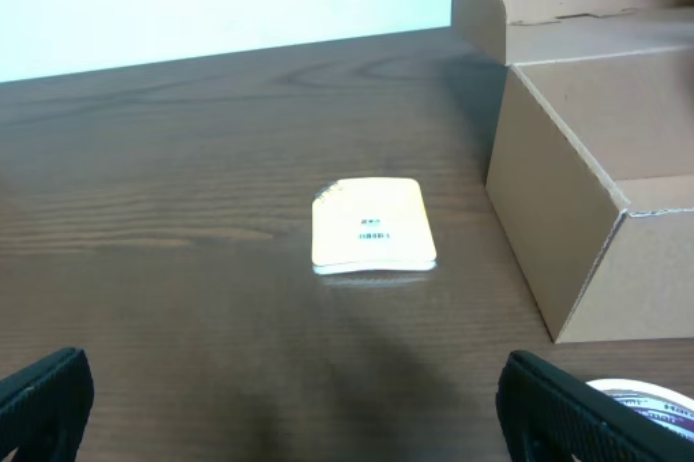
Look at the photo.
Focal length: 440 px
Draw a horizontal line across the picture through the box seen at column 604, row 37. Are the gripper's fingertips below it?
yes
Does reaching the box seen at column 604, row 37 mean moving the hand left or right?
right
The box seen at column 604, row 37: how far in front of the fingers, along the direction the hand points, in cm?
25.6 centimeters
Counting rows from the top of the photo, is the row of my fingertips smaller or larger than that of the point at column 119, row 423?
smaller
